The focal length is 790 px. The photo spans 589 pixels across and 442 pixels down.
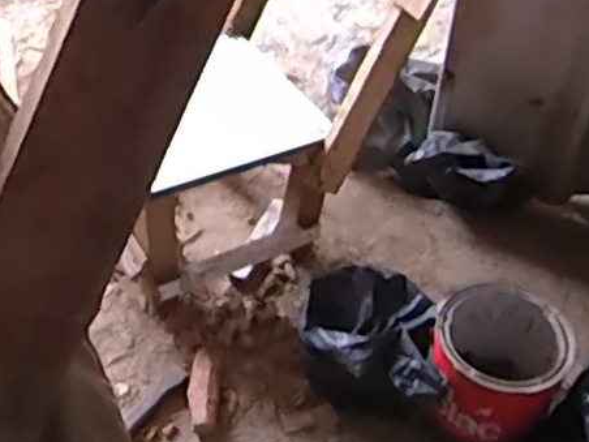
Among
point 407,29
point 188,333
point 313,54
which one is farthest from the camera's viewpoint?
point 313,54

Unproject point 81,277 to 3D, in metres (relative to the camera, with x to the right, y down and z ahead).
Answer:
(-0.095, 0.025, 0.351)

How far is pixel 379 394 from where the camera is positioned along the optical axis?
0.994m

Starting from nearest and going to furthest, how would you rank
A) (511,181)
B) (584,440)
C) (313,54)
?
(584,440) < (511,181) < (313,54)

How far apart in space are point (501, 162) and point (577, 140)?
13.3cm

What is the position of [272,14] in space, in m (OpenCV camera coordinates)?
(-0.045, -0.430, 1.676)

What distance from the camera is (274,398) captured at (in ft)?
3.249

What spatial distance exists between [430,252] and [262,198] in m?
0.278

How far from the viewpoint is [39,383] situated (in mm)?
354

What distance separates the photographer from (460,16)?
115.8cm

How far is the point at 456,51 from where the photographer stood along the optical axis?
1212mm

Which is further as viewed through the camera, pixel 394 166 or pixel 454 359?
pixel 394 166

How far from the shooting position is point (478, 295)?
94.1 cm

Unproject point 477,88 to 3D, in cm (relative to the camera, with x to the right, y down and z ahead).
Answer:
(28.2, -20.4, 123.6)

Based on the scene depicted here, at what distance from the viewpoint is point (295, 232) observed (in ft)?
3.658

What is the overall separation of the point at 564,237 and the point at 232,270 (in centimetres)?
52.7

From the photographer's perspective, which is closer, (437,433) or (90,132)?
(90,132)

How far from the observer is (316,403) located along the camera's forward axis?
980mm

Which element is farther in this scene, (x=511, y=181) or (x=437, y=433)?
(x=511, y=181)

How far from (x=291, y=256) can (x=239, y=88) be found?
0.270 m

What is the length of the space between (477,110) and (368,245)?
0.942 feet

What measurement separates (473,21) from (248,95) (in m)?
0.348

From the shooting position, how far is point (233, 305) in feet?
3.554
